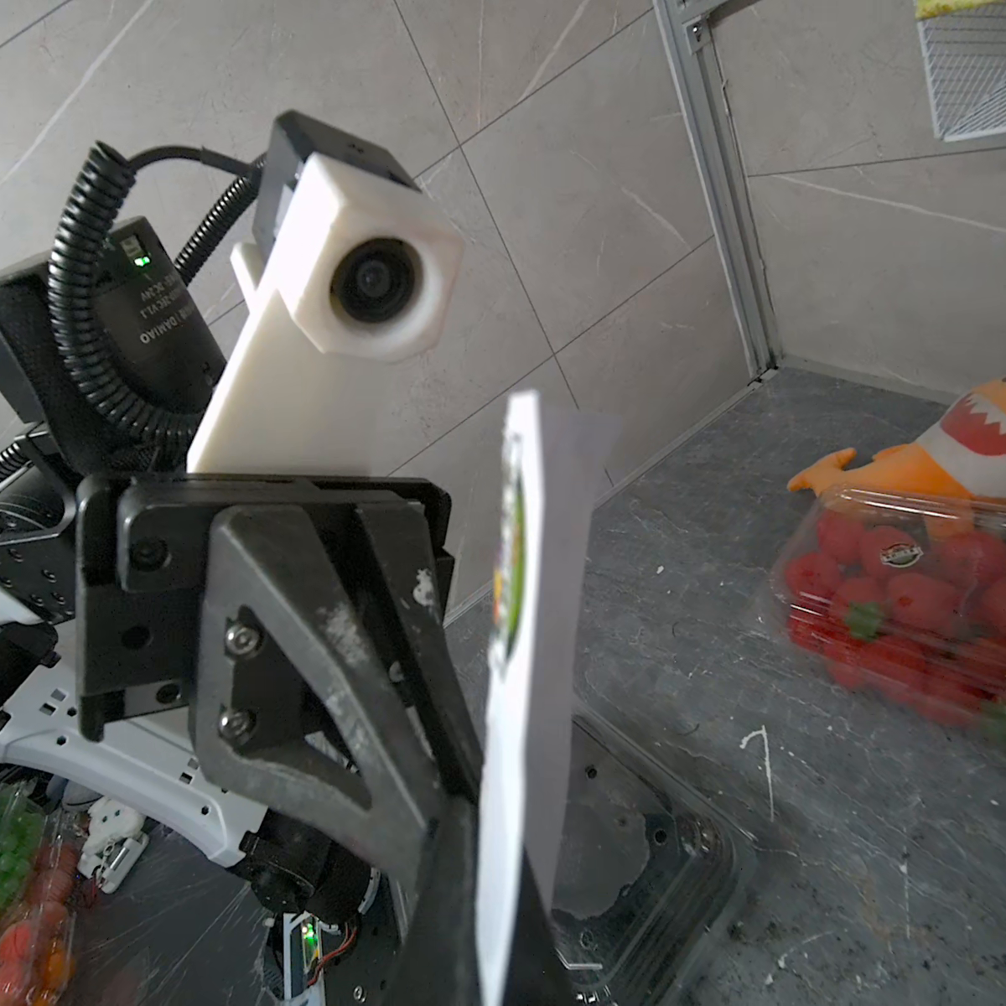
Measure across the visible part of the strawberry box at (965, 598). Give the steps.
Physical size ~ 15.7 cm
Edges: (930, 719), (993, 505)
Apparent size = sqrt((993 - 930)**2 + (719 - 505)**2) = 223 px
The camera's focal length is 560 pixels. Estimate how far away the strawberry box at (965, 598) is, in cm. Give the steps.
Distance = focal length * physical size / apparent size = 560 * 15.7 / 223 = 39.4 cm
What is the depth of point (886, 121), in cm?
52.4
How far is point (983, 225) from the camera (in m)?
0.500
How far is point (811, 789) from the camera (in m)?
0.408
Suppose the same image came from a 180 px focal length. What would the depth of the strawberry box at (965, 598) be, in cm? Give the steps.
Distance = focal length * physical size / apparent size = 180 * 15.7 / 223 = 12.7 cm
